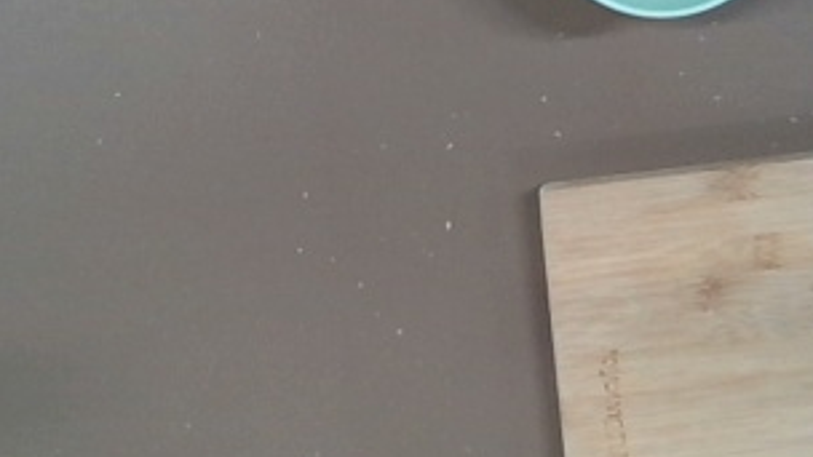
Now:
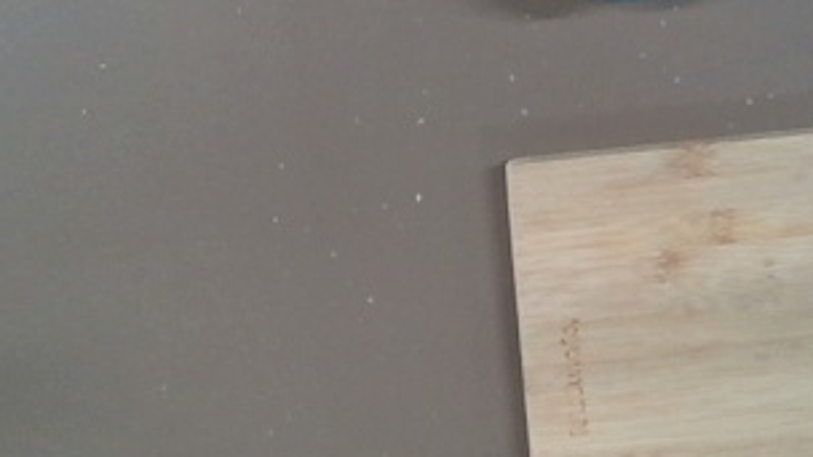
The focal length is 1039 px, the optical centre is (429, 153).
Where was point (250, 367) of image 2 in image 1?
[275, 403]
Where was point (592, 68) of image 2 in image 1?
[628, 87]
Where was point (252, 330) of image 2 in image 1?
[278, 364]
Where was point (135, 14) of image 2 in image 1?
[150, 40]
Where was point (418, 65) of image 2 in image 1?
[446, 88]
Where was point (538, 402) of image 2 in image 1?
[577, 436]
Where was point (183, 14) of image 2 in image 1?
[200, 39]
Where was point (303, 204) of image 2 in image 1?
[328, 234]
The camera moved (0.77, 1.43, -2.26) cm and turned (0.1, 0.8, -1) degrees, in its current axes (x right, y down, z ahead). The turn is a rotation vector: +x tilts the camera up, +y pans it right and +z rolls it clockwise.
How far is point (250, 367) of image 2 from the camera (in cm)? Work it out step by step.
Same point in image 1: (275, 403)
Lens distortion: small
With the camera's turn undone = (275, 403) rotated by (-0.1, -0.8, 1) degrees = (256, 403)
Parallax in y = 403 - 367 = 36 px
Pixels from centre = 403 - 153 = 250 px
Depth = (focal length · move down - pixels from centre · move ahead) / parallax = (1039 · 1.43 - 250 · (-2.26)) / 36 = (1485.77 - (-565)) / 36 = 2050.77 / 36 = 57.0 cm
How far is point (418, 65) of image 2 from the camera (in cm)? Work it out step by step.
Same point in image 1: (446, 88)
Lens distortion: small
With the camera's turn undone = (446, 88) rotated by (-0.1, -0.8, 1) degrees = (433, 90)
Parallax in y = 90 - 65 = 25 px
Pixels from centre = 90 - 153 = -63 px
Depth = (focal length · move down - pixels from centre · move ahead) / parallax = (1039 · 1.43 - (-63) · (-2.26)) / 25 = (1485.77 - 142.38) / 25 = 1343.39 / 25 = 53.7 cm
